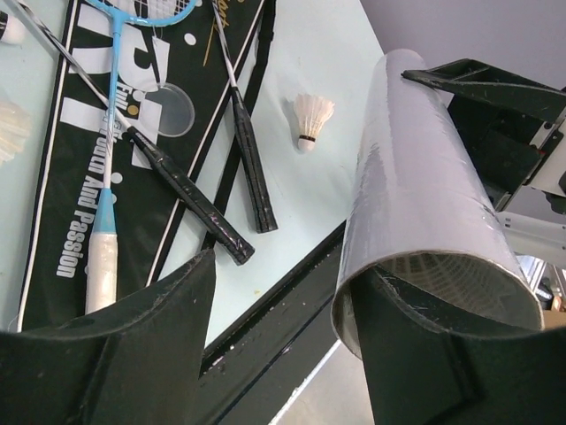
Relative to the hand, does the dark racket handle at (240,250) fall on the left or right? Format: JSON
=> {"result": "left"}
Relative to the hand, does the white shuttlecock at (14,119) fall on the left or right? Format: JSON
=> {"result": "left"}
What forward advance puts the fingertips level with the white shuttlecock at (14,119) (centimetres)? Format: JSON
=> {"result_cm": 20.1}
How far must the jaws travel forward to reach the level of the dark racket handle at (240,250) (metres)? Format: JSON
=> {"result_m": 0.160}
